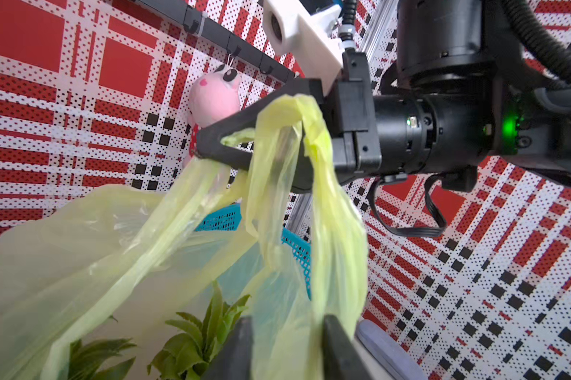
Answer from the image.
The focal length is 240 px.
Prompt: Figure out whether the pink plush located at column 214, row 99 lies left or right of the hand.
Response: My answer: left.

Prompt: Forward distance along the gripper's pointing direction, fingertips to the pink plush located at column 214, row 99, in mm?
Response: About 373 millimetres, forward only.

